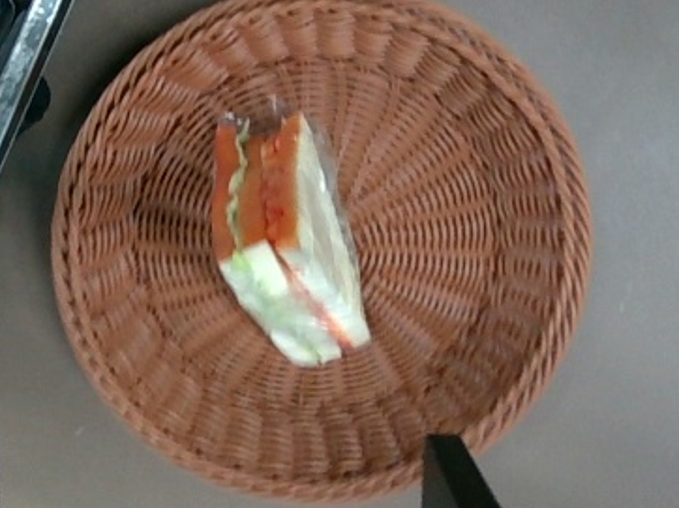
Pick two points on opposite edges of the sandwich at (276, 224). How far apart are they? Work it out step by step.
True size ≈ 15.0 cm
Endpoints: (249, 117), (314, 366)
Size in pixels = √((314 - 249)² + (366 - 117)²) = 257 px
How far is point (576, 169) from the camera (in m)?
0.382
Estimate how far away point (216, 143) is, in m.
0.399
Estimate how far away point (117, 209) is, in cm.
41.7
